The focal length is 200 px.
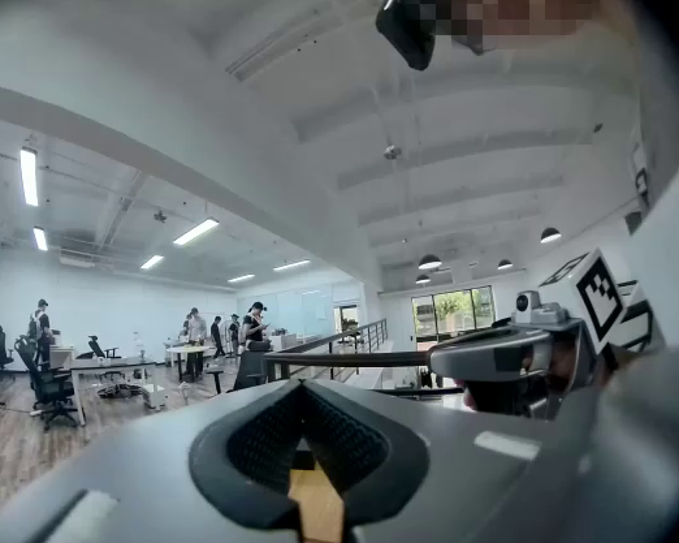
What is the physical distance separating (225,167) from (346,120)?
2012mm

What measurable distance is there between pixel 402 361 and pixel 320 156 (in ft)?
10.43

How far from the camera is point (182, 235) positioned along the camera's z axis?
279.3 centimetres

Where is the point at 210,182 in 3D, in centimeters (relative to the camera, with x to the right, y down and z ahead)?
(-83.9, -61.7, 108.3)

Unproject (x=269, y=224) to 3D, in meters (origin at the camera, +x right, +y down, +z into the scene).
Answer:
(-0.670, -0.471, 1.822)

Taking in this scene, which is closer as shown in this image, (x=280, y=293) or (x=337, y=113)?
(x=337, y=113)

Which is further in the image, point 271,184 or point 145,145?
point 271,184

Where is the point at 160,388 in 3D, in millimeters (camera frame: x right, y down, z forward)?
(-2760, 1848, 1975)

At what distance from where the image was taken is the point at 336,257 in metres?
3.34

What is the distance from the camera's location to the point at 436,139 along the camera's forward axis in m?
2.86

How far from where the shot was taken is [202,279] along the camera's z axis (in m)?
5.85

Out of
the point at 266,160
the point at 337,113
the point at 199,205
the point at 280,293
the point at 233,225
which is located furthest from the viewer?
the point at 280,293

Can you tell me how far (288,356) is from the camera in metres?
1.31

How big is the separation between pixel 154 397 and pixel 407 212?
640.4cm

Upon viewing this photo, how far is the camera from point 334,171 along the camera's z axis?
135.24 inches

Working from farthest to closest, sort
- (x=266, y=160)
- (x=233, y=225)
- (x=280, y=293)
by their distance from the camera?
(x=280, y=293) → (x=233, y=225) → (x=266, y=160)

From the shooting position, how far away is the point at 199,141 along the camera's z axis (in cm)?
98.6

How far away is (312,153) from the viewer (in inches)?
114.38

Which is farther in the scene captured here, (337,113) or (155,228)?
(155,228)

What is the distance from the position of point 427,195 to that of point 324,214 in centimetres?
278.5

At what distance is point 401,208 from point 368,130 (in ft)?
8.21

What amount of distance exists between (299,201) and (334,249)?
44.44 inches

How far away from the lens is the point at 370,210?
15.914 feet
